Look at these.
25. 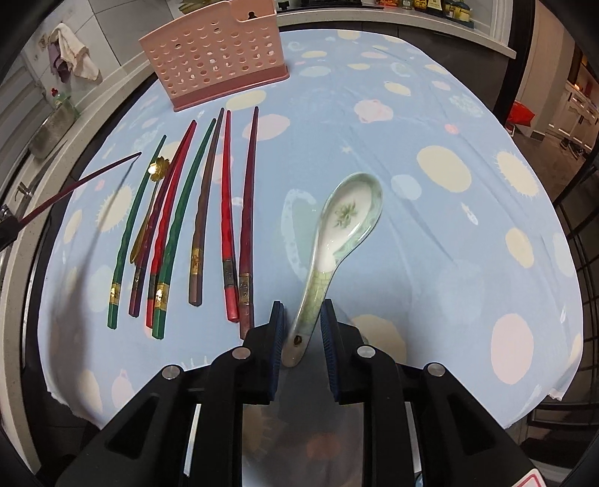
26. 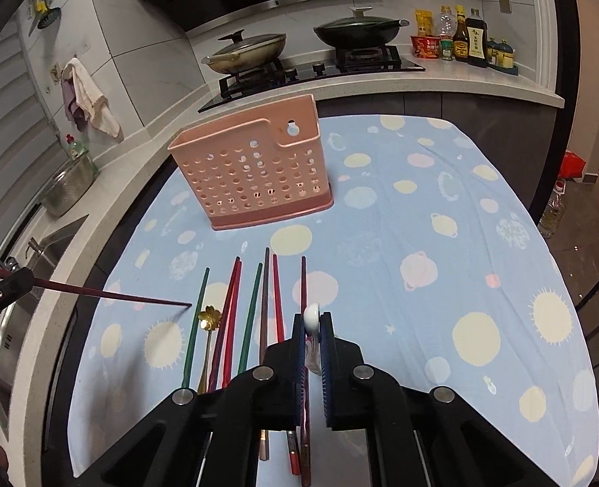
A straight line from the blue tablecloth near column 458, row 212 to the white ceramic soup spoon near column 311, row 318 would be 283mm long.
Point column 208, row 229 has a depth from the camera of 389mm.
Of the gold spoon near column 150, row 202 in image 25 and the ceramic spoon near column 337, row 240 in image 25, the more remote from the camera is the gold spoon.
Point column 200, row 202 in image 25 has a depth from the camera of 176mm.
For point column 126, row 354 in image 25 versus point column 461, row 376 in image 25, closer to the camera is point column 461, row 376 in image 25.
